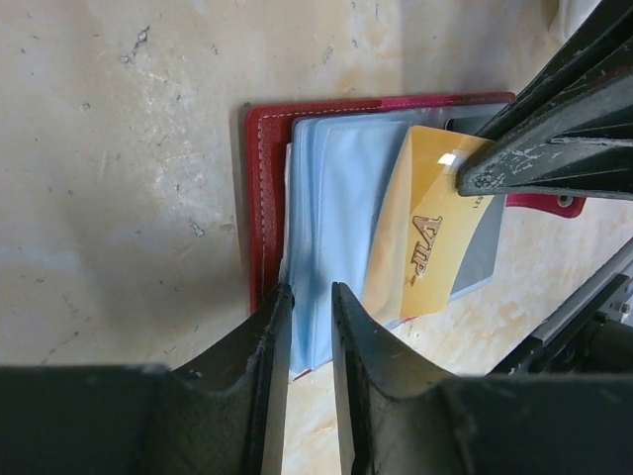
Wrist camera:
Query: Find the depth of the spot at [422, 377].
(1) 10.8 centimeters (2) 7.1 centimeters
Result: 2
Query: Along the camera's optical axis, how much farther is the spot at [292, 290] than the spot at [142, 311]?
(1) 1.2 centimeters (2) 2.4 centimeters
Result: 2
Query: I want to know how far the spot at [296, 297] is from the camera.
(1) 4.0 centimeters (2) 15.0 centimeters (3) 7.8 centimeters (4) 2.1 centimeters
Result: 2
